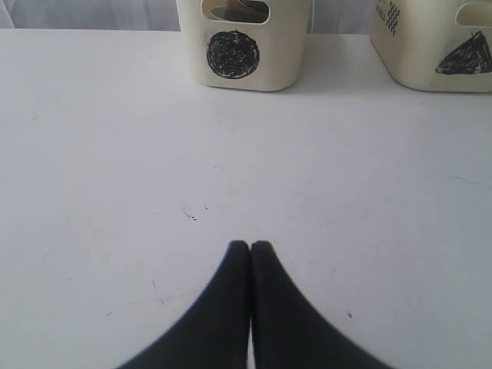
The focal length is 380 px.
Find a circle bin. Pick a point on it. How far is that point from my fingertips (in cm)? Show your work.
Where the fingertips would meet: pixel (249, 268), depth: about 12.0 cm
Circle bin: pixel (243, 44), depth: about 45.3 cm
Ahead = object depth - fingertip depth = 45.3 - 12.0 = 33.3 cm
Right of the fingertips: about -0.3 cm
Down from the fingertips: about -17.9 cm
Distance = sqrt(ahead^2 + right^2 + down^2) = sqrt(33.3^2 + (-0.3)^2 + (-17.9)^2) = 37.8 cm
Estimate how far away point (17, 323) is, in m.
0.250
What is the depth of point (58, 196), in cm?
34.5
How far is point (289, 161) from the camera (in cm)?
39.3
